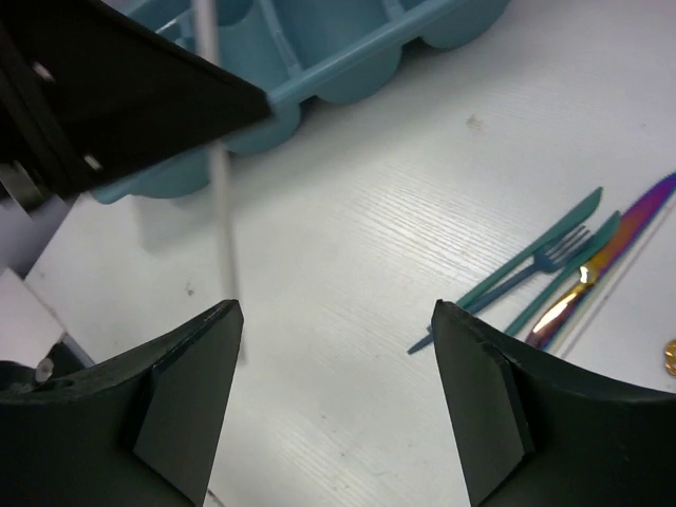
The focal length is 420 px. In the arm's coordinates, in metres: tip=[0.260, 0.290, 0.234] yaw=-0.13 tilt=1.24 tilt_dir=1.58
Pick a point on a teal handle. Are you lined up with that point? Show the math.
Teal handle: pixel (608, 227)
Going straight down, the gripper lands at: (438, 366)
Error right in the image ~ 0.145 m
Error up in the image ~ 0.104 m
Image right, in the arm's axes = (cos(yaw), sin(yaw)) = (cos(-0.13), sin(-0.13)) = (0.992, -0.130)
Image up, in the arm's axes = (-sin(yaw), cos(yaw)) = (0.130, 0.992)
Move = error right * image right + error up * image up = 0.145 * (0.992, -0.130) + 0.104 * (0.130, 0.992) = (0.157, 0.084) m
Target = tip + move = (0.260, 0.290) + (0.157, 0.084) = (0.417, 0.374) m
Length of the move = sqrt(0.157**2 + 0.084**2) = 0.178 m
Lined up (within 0.02 m)? 0.178 >= 0.02, so no
